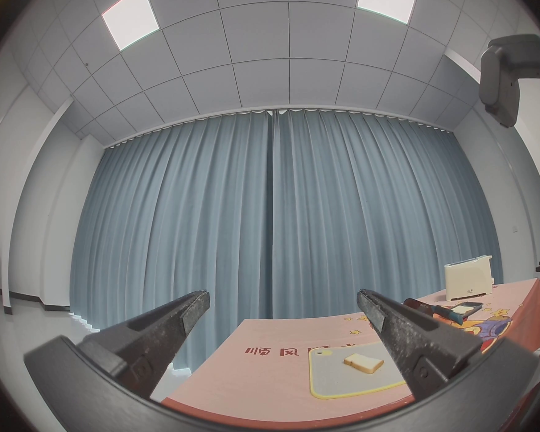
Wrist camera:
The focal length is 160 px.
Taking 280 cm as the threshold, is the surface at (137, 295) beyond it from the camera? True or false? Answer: False.
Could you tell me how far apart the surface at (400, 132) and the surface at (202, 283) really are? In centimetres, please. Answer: Approximately 285.2 cm.
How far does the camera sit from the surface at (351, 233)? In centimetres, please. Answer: Approximately 123.1 cm.
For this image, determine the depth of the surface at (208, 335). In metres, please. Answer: Approximately 1.082 m.
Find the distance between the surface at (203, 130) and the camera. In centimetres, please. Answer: Approximately 179.7 cm.
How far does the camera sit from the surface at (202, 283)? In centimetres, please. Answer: Approximately 124.5 cm.
